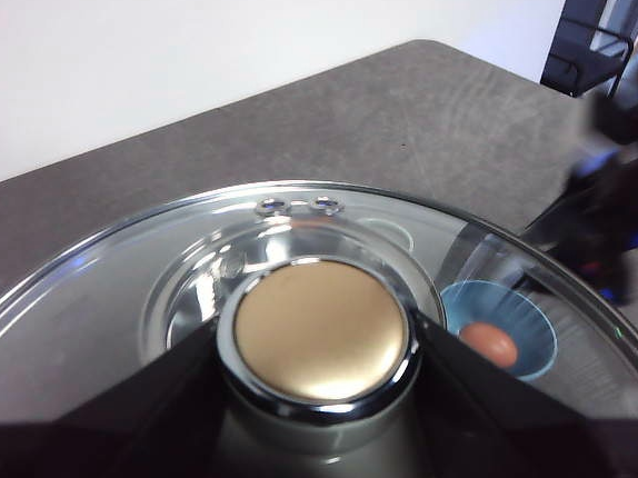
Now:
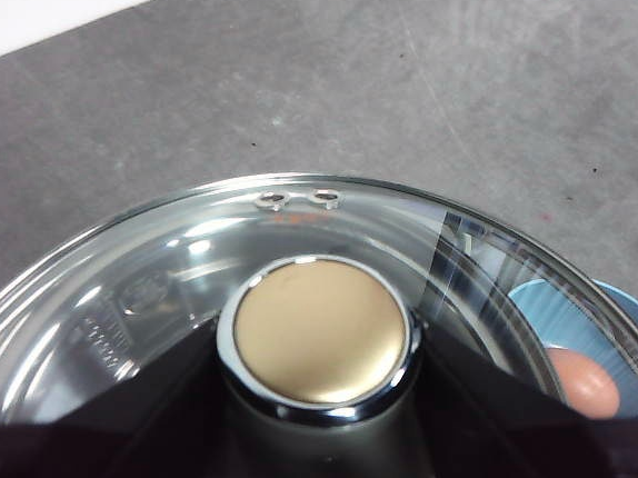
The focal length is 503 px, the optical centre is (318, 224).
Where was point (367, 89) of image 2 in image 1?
[376, 166]
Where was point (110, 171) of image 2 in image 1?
hidden
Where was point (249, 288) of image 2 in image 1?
moved
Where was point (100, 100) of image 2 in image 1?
[195, 168]
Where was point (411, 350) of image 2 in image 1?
on the gripper
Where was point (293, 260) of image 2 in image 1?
moved
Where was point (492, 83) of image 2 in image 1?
[467, 165]
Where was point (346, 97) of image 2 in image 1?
[361, 171]
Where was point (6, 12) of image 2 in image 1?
[137, 110]
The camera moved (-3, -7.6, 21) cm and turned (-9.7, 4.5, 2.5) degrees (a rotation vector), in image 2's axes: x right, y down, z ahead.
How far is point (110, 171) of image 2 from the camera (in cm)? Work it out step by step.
In image 1: hidden, so can't triangulate
Depth ≈ 45.9 cm
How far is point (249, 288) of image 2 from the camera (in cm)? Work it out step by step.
In image 1: it moved, so can't triangulate
Depth ≈ 10.9 cm
